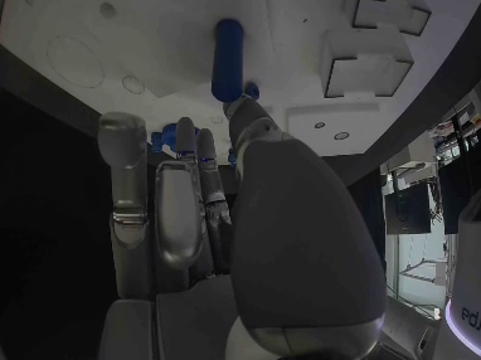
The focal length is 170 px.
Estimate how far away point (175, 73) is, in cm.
11.8
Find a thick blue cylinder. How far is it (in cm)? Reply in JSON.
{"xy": [227, 81], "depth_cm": 7.5}
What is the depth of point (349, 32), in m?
0.078
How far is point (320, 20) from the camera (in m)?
0.086
